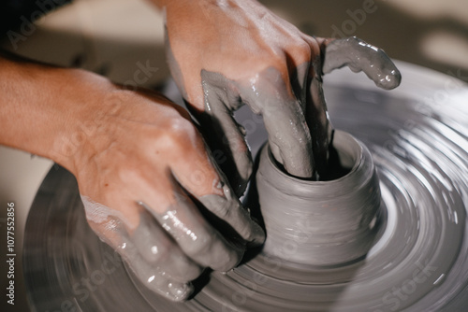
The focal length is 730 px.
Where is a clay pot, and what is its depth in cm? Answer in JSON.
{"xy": [320, 208], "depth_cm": 58.8}
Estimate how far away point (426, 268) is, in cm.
60.0
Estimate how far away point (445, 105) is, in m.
0.762
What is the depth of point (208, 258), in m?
0.553
